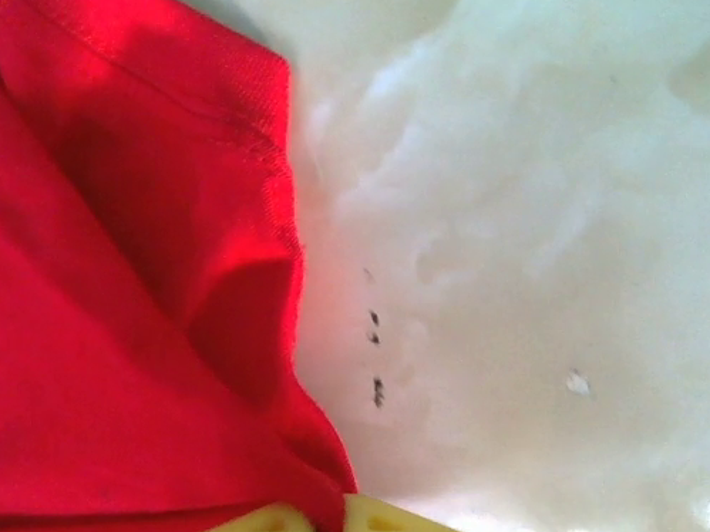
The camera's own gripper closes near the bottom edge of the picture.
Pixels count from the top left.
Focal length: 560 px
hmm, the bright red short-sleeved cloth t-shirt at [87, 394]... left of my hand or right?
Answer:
left
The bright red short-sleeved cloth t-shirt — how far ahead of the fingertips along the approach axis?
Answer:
0.040 m
